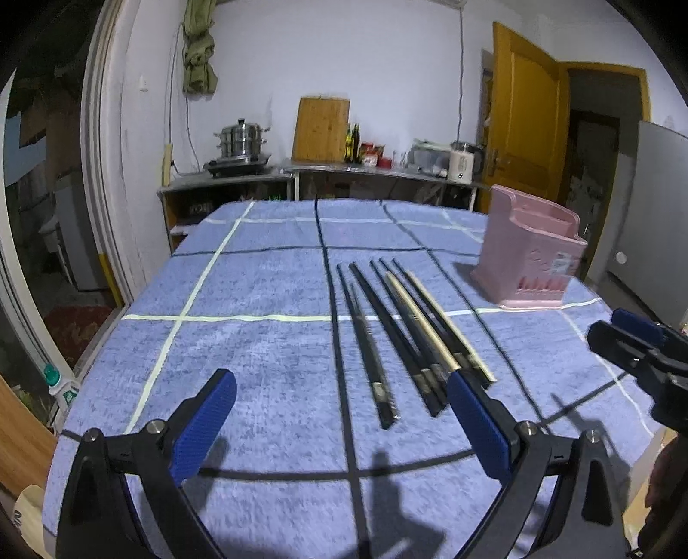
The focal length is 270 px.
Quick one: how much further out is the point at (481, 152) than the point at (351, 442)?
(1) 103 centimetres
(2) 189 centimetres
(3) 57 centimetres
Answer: 1
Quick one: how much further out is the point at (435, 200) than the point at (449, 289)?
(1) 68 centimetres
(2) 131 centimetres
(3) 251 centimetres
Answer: 2
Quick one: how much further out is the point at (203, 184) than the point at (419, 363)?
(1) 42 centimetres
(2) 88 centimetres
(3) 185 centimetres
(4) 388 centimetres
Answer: 2
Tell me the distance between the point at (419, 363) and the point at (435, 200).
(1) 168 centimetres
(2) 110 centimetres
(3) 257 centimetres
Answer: 1
